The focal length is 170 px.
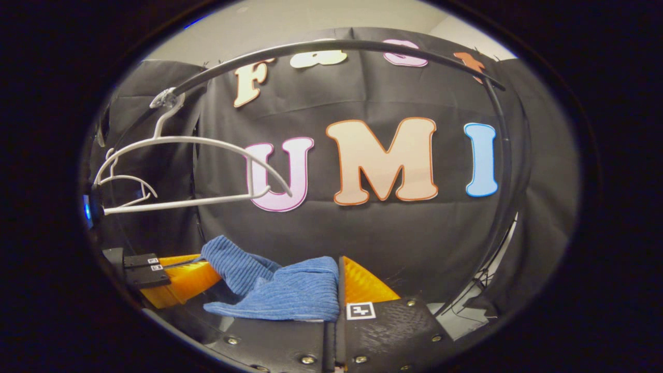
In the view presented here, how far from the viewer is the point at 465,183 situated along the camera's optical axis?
46.6cm

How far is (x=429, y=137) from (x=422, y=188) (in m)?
0.213

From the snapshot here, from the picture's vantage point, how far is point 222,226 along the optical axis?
2.251 ft

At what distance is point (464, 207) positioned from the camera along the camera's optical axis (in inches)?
18.68

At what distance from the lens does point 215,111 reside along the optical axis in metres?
0.677

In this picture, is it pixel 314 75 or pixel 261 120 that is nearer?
pixel 314 75

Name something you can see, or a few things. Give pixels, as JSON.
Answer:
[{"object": "cloth", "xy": [290, 292]}, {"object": "rail", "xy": [321, 45]}]

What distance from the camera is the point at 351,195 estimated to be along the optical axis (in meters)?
0.577

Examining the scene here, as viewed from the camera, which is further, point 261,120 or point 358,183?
point 261,120

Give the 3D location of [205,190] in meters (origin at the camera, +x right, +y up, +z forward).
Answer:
(-0.677, -0.003, 0.686)

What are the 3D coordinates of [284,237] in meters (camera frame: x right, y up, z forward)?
(-0.197, -0.216, 0.633)

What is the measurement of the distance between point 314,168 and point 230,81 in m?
0.877

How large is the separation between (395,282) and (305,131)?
0.794 metres

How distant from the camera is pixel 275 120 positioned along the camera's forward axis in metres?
0.646

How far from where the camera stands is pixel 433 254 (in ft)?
1.679

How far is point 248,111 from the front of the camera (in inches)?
25.93

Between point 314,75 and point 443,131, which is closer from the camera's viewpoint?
point 443,131

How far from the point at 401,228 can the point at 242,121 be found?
89.4 centimetres
